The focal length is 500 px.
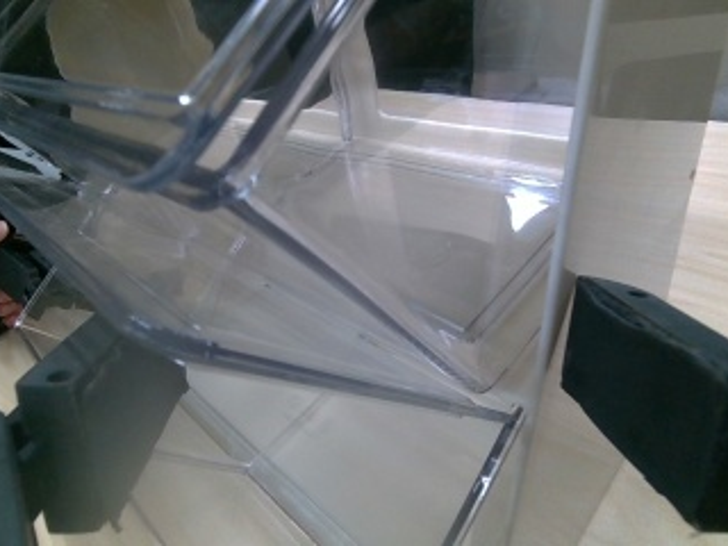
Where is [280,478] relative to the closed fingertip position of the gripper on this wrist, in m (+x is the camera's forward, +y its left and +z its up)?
(0.136, 0.044, -0.098)

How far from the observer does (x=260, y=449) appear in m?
0.263

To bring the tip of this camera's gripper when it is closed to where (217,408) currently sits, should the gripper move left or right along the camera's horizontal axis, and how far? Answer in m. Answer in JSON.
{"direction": "left", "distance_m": 0.090}

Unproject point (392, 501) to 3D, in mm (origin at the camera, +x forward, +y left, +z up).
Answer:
(230, -13, -106)

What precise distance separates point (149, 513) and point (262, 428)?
71mm

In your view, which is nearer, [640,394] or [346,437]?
[640,394]

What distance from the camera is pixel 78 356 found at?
0.069 meters

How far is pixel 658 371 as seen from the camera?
77 mm

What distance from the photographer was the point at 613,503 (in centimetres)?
21.2

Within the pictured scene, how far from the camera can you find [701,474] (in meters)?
0.070

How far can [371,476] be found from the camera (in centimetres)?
24.1

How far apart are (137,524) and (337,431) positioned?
11.2cm

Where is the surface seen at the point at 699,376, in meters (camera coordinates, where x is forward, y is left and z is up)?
(0.070, -0.046, -0.014)

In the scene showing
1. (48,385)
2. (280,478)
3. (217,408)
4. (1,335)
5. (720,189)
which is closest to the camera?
(48,385)

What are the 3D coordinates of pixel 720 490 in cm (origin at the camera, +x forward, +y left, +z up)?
(6.9, -4.8, -2.9)

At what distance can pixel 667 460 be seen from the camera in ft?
0.249

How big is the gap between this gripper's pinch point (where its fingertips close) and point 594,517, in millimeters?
164

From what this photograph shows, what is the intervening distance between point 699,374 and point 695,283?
0.273 metres

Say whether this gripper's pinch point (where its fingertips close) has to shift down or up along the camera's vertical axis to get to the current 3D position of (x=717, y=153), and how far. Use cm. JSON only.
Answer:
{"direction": "up", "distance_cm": 10.0}

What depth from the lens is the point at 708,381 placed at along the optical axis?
0.226ft

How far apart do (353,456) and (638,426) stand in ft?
0.624

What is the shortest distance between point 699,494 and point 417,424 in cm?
19.7

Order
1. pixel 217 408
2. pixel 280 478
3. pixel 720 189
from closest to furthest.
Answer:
pixel 280 478, pixel 217 408, pixel 720 189

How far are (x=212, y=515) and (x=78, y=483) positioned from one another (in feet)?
0.655

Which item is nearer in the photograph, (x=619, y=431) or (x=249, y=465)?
(x=619, y=431)

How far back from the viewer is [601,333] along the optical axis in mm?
87

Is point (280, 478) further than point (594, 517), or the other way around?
point (280, 478)
